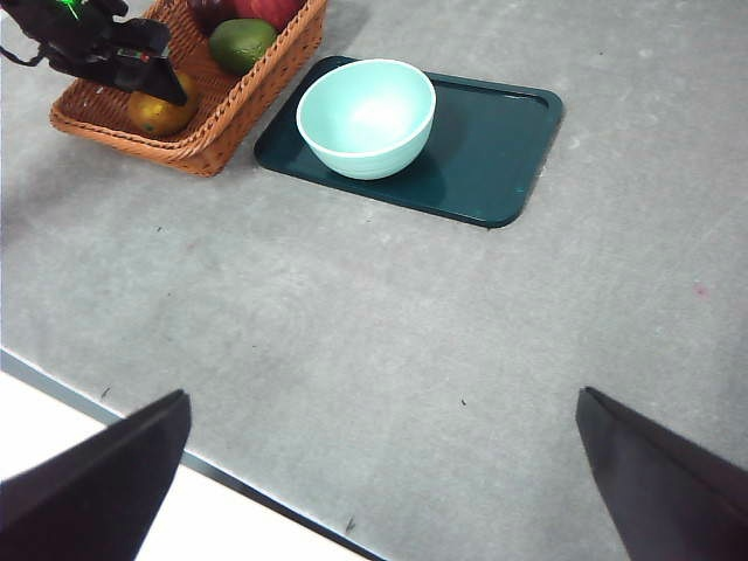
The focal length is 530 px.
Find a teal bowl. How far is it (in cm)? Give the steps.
Location: (365, 117)
Opposite edges: (315, 154), (428, 79)
Apparent span = sqrt((428 - 315)^2 + (154 - 79)^2) = 136 px
True span: about 12.0 cm
Distance from the camera = focal length * true span / apparent span = 530 * 12.0 / 136 = 46.8 cm
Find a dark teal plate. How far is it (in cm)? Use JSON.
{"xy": [473, 172], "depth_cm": 46.5}
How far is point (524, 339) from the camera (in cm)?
37.9
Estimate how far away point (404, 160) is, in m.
0.446
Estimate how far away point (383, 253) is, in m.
0.439
